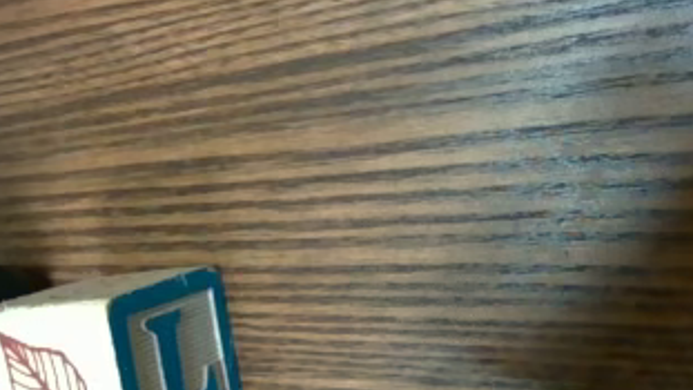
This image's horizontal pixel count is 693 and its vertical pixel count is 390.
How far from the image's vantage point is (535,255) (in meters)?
0.111

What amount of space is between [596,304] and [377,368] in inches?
1.51

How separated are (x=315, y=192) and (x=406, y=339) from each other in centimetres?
3.0

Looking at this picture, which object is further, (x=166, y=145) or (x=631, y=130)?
(x=166, y=145)

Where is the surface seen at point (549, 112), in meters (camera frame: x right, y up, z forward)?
(0.030, 0.012, 0.109)

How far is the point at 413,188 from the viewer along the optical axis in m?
0.119

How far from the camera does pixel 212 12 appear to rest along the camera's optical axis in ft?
0.432

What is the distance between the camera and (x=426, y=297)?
0.119 metres

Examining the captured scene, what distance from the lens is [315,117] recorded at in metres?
0.125

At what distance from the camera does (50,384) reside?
11.5 centimetres

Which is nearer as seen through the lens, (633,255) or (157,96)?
(633,255)

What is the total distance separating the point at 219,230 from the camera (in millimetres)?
135

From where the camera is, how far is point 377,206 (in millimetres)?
121

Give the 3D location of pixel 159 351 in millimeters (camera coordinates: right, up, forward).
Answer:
(-31, -26, 117)

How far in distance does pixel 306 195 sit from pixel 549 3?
5.0 cm

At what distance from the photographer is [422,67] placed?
0.381ft

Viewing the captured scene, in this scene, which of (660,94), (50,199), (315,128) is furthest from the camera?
(50,199)

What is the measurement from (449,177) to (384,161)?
0.037ft

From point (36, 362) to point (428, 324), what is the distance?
0.064 meters

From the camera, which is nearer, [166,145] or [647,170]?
[647,170]

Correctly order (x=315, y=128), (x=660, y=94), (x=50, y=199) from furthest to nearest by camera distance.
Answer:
1. (x=50, y=199)
2. (x=315, y=128)
3. (x=660, y=94)

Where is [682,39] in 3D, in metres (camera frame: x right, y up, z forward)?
(0.046, 0.021, 0.101)
